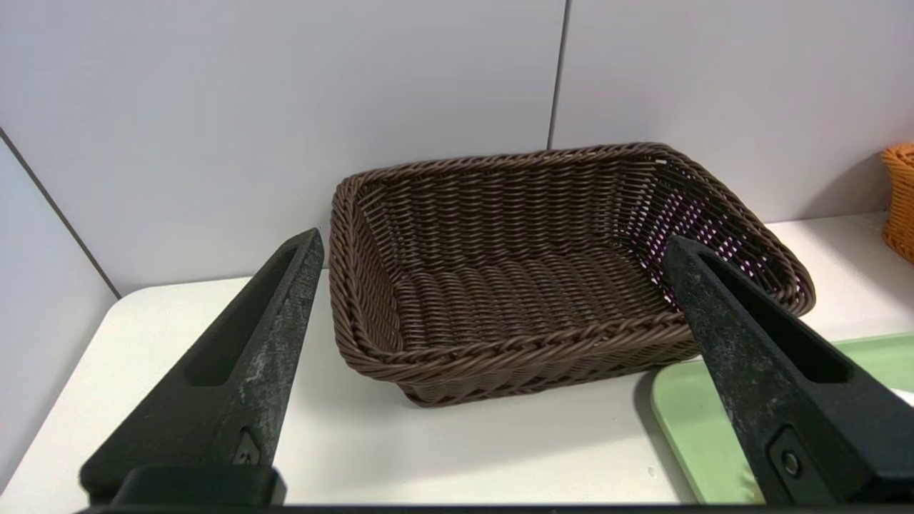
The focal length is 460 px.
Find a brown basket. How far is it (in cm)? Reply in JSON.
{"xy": [500, 290], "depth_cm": 40.6}
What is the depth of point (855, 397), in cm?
7.0
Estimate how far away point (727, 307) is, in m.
0.09
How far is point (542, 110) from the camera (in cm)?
37.1
